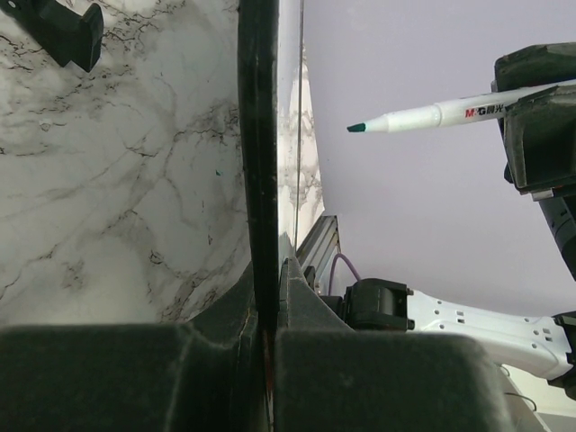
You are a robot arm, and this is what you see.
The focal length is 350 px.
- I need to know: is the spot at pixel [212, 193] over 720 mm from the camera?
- no
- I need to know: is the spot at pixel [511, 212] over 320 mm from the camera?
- yes
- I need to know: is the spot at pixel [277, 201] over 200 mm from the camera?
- no
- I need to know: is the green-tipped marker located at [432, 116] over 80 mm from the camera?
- yes
